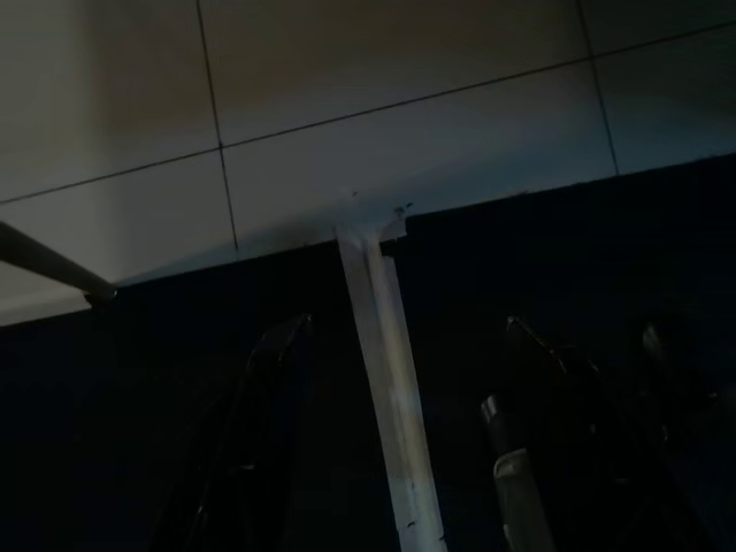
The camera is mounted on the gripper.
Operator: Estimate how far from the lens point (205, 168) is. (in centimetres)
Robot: ~68.7 centimetres.
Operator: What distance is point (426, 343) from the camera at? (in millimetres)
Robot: ~608 millimetres.
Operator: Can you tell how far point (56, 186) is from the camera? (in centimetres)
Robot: ~71.3 centimetres.
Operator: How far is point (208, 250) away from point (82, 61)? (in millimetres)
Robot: ~393 millimetres.
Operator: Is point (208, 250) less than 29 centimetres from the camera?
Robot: No.
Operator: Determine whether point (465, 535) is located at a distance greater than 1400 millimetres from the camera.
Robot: No.
